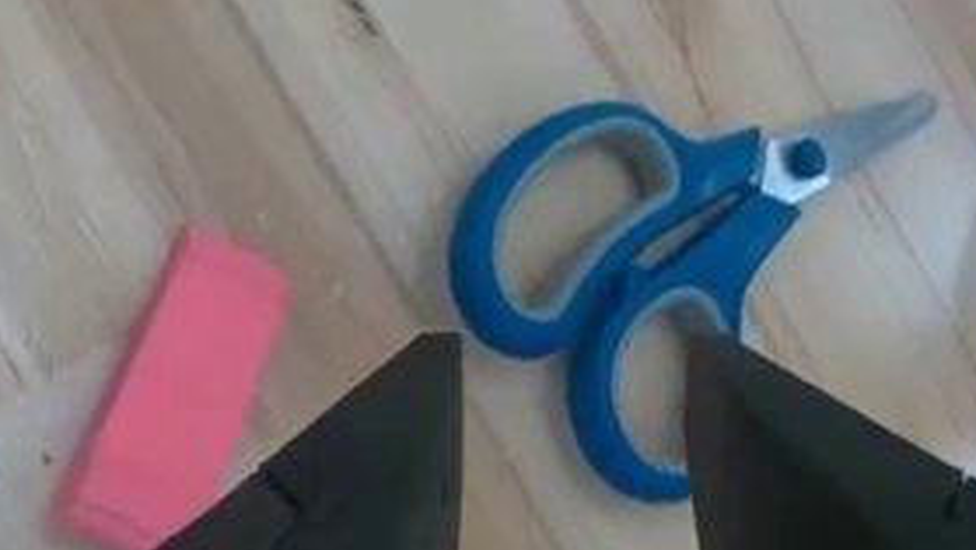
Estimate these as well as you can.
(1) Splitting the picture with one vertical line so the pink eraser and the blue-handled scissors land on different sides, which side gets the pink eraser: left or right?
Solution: Left.
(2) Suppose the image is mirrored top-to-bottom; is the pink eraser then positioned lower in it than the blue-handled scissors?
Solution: No.
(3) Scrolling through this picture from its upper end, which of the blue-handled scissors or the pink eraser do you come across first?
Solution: The blue-handled scissors.
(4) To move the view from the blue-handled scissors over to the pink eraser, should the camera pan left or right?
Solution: Left.
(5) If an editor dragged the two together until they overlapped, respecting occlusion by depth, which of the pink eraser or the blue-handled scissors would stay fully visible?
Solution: The pink eraser.
